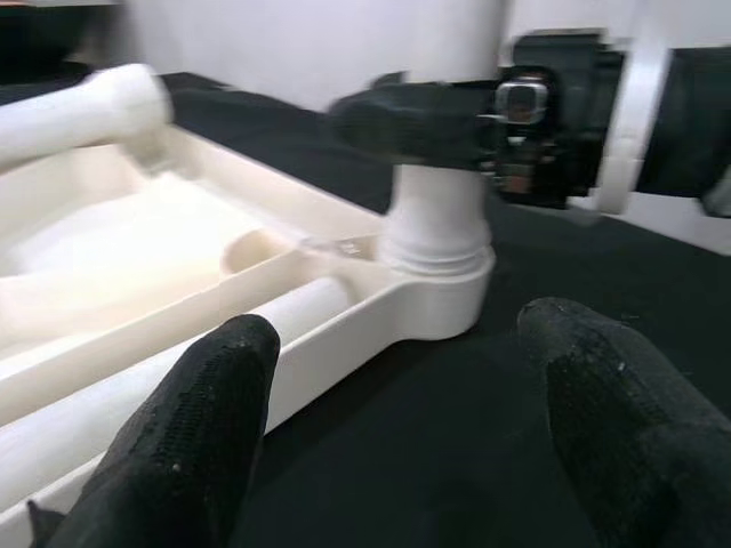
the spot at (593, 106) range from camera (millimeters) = 148
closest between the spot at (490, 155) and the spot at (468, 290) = spot at (490, 155)
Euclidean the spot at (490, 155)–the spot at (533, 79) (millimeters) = 29
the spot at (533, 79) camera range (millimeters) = 152
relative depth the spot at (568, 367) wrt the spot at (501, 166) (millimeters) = -91
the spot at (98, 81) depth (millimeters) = 341
